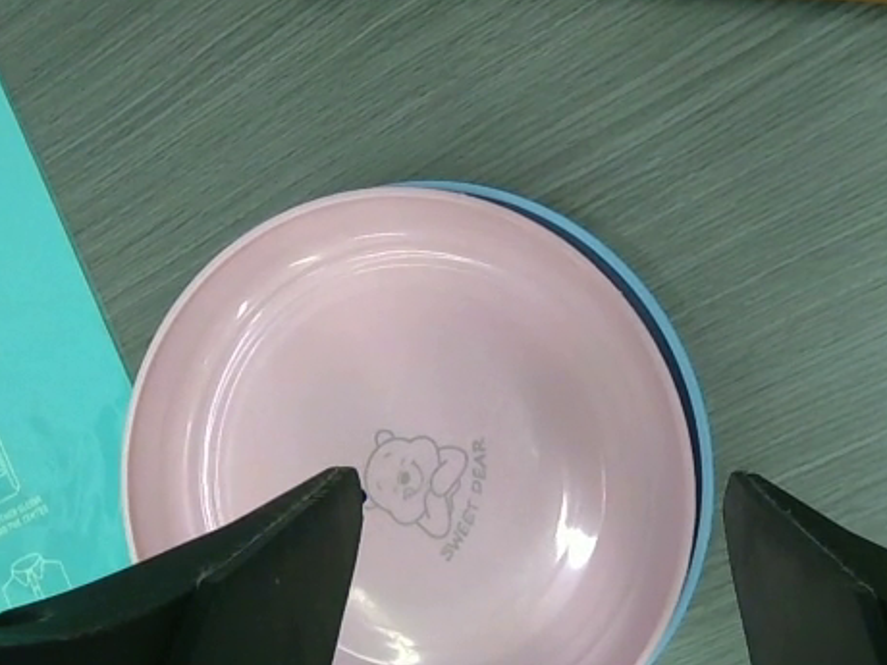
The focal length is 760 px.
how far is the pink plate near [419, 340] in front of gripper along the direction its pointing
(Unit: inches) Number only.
4.0
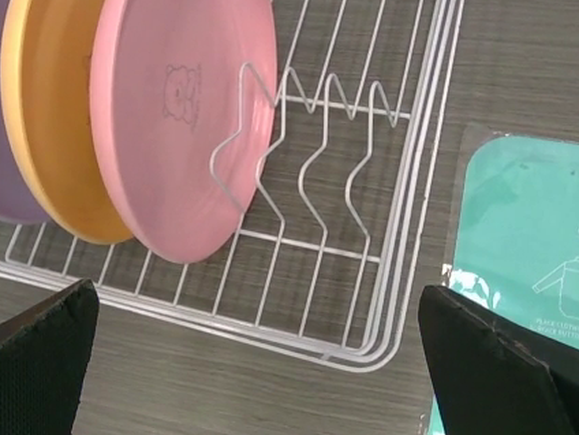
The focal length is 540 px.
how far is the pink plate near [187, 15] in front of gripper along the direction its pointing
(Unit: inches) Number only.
8.5
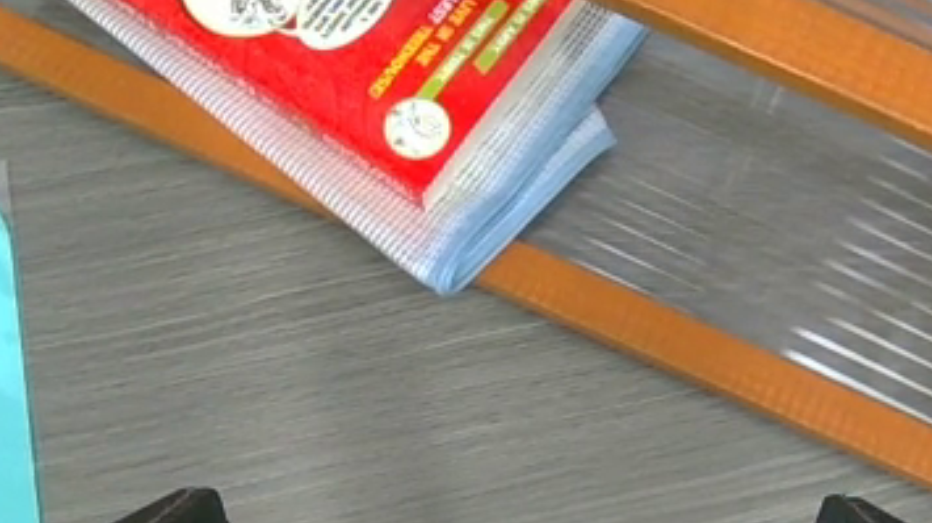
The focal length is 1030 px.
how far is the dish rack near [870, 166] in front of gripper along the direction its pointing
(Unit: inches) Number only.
9.9
